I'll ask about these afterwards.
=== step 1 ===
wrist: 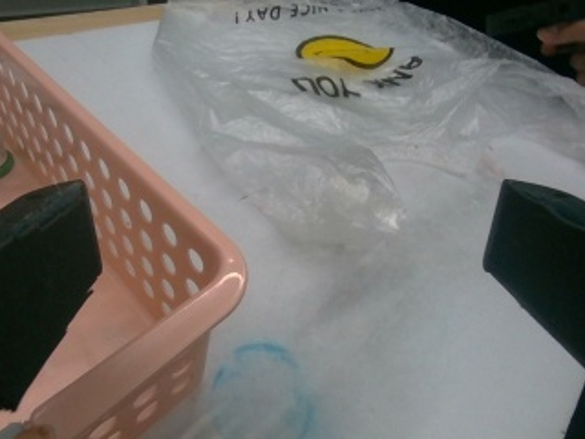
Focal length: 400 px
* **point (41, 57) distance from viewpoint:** 34.1 cm
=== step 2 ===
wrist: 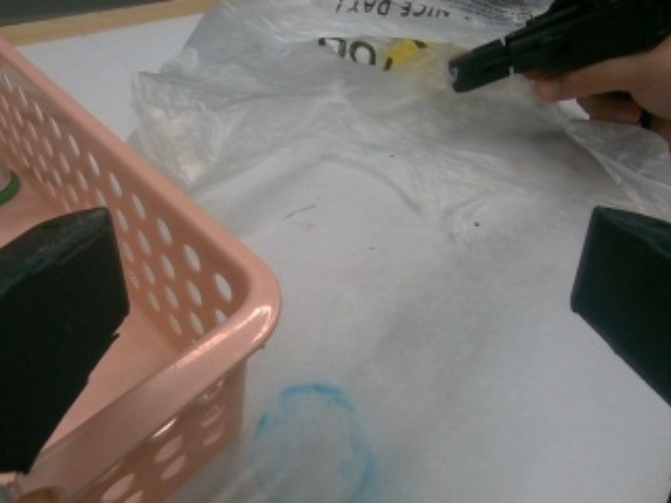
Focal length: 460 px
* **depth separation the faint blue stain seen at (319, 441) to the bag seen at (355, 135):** 15.0 cm
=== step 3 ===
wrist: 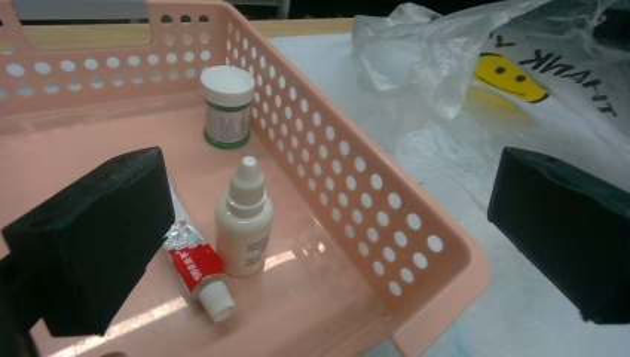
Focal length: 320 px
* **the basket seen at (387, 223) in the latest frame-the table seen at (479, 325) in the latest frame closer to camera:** the basket
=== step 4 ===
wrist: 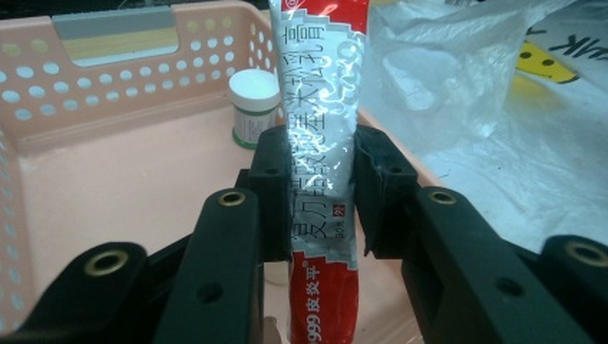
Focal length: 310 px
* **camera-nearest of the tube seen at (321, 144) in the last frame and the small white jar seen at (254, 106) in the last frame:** the tube
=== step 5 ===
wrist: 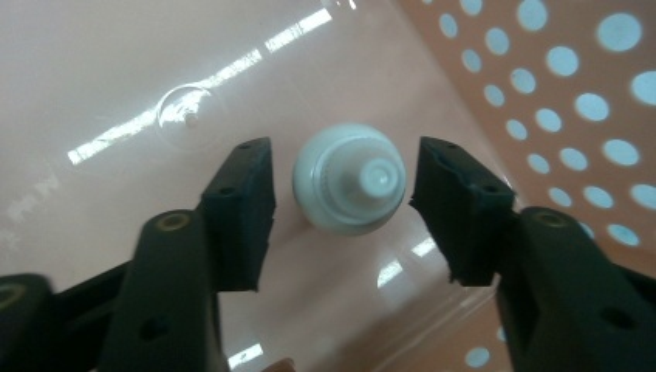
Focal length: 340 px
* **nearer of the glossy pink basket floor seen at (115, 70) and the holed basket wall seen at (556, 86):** the holed basket wall
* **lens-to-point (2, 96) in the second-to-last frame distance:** 21.6 cm
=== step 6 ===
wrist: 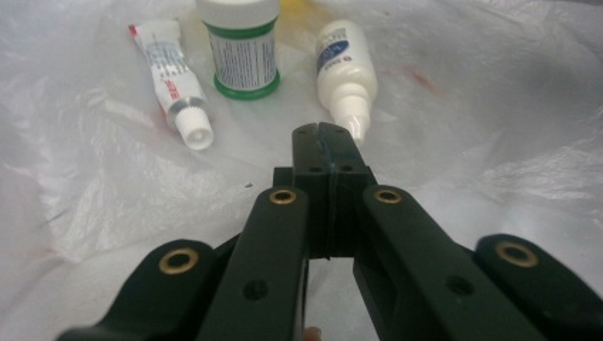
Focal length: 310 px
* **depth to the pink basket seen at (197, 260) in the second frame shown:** 13.5 cm
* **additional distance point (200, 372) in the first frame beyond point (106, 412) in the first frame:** 7.5 cm
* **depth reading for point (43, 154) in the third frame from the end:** 23.6 cm
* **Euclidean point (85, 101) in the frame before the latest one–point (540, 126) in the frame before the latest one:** 16.8 cm
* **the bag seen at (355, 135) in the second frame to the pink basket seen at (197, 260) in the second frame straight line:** 21.3 cm
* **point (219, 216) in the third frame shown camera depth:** 16.6 cm
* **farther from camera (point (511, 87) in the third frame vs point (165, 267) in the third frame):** point (511, 87) in the third frame
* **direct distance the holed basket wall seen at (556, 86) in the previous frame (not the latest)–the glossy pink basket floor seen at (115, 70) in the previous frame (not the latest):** 15.6 cm
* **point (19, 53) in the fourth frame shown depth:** 20.9 cm
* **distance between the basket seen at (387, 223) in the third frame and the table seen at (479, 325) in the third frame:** 10.2 cm
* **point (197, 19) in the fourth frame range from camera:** 25.5 cm
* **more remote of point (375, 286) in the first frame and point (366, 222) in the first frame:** point (366, 222) in the first frame
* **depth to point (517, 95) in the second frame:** 38.7 cm
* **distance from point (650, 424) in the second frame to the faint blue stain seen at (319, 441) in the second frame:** 14.3 cm
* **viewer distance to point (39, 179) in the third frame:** 21.3 cm
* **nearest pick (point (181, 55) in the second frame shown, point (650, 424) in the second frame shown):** point (650, 424) in the second frame shown
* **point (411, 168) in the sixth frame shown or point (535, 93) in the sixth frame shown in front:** point (411, 168) in the sixth frame shown
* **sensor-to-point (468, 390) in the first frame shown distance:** 19.6 cm
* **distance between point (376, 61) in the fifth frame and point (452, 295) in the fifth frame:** 10.4 cm
